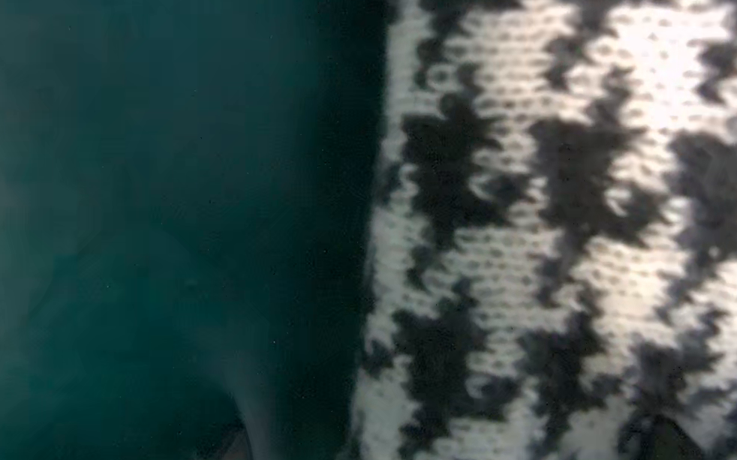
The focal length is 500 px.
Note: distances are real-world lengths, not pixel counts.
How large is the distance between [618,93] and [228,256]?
69 millimetres

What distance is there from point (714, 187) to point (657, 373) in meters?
0.028

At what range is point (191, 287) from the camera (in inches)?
3.65

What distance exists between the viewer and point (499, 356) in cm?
7.5

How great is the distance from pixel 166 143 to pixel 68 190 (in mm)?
15

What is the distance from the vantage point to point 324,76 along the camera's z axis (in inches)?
3.74

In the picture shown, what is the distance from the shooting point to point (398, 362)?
0.267 feet

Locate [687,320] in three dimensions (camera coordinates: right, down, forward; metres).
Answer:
(0.048, 0.013, 0.071)

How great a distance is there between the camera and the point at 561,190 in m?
0.069

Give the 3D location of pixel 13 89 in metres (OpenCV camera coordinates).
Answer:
(-0.048, -0.019, 0.076)

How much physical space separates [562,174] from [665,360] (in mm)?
32

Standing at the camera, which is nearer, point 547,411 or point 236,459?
point 547,411

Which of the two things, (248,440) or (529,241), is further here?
(248,440)

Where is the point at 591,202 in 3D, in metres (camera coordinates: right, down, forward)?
(0.032, -0.004, 0.068)

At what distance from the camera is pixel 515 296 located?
0.239ft

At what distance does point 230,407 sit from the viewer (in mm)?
101

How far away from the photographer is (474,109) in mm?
69

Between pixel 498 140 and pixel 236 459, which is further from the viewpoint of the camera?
pixel 236 459

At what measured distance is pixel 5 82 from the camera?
0.246 ft

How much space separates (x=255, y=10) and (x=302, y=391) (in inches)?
2.70

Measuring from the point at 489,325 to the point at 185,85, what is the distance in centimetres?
6.0
